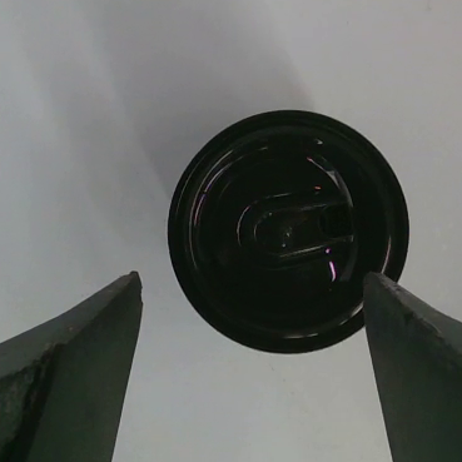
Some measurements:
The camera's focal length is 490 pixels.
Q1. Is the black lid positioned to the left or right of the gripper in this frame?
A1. Right

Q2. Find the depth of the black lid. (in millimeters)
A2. 202 mm

